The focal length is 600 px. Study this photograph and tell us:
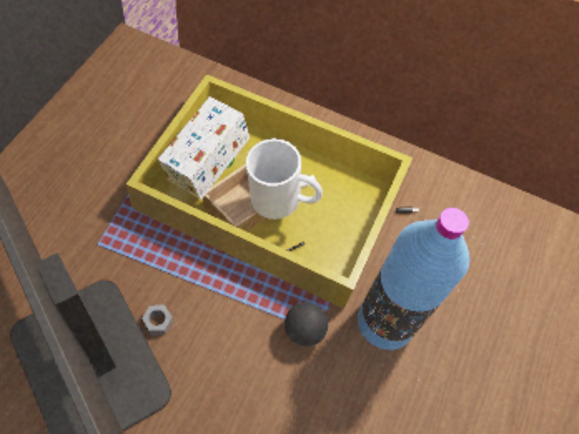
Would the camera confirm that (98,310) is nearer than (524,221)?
Yes

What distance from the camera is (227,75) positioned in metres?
1.155

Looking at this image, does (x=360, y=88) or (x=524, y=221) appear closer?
(x=524, y=221)

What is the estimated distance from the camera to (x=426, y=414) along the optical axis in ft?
2.859

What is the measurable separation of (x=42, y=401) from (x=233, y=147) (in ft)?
1.541

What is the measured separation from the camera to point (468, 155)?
1403 mm

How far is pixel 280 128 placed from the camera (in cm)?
106.4

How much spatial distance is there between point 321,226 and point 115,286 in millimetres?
344

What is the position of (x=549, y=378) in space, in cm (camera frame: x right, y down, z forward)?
(37.7, 23.5, 91.8)

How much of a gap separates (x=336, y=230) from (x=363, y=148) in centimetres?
14.2

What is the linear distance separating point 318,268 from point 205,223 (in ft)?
0.601

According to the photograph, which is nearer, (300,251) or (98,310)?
(98,310)

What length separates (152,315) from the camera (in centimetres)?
89.3

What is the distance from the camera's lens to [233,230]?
0.900 metres

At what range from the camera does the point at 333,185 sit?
41.13 inches

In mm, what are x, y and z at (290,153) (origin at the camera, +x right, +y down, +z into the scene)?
(1, -94, 902)

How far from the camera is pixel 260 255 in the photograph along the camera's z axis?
91.5 centimetres
